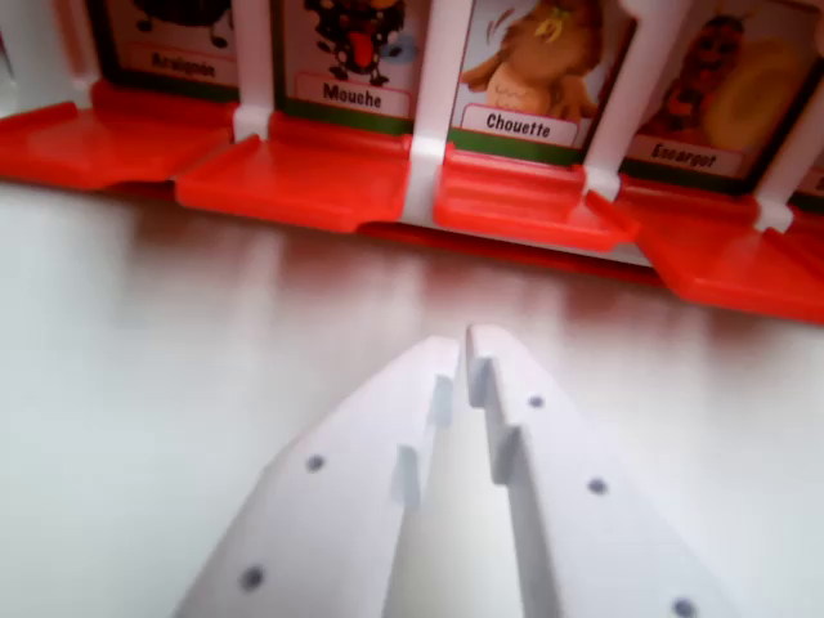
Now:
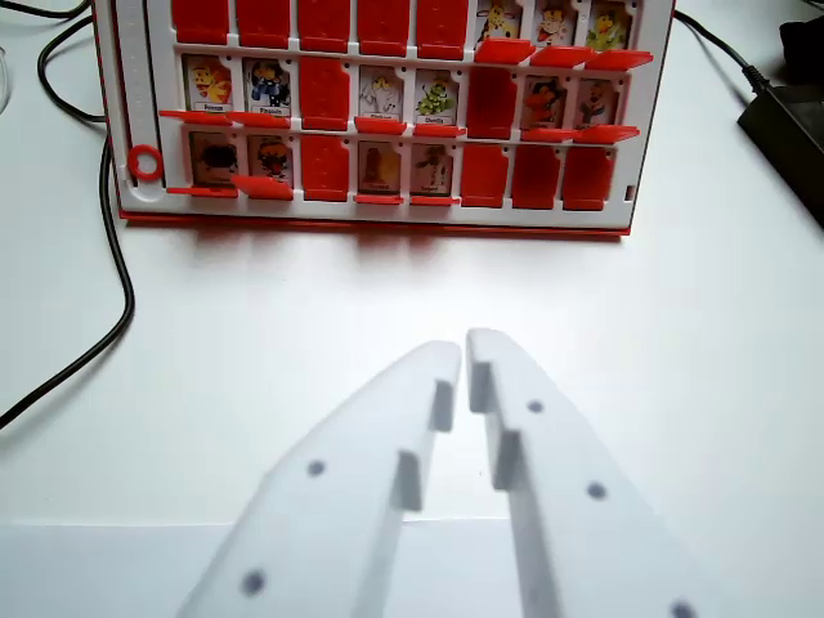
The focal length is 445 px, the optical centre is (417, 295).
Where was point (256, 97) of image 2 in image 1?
out of view
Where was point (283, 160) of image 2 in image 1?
[394, 23]
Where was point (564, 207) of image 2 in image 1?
out of view
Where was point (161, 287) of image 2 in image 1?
[32, 381]
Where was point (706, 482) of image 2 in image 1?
out of view
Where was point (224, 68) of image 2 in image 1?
out of view
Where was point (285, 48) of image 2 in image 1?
out of view
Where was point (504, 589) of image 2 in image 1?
out of view
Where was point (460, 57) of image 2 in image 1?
out of view
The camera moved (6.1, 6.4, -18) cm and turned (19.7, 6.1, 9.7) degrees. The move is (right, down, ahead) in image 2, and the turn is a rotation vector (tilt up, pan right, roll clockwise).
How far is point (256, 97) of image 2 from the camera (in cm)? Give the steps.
Same point in image 1: out of view, so can't triangulate
Estimated depth ≈ 24.9 cm
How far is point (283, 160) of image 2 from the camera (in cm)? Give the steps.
Same point in image 1: (394, 23)
Lens distortion: small
Corrected for the turn = (394, 23) rotated by (-19.7, -6.1, -9.7) degrees = (323, 210)
Shift in y = 210 - 160 = 50 px
Pixels from centre = 210 - 295 = -85 px
Depth = (focal length * move down - pixels from centre * move ahead) / shift = (445 * 6.4 - (-85) * (-18)) / 50 = (2848 - 1530) / 50 = 1318 / 50 = 26.4 cm
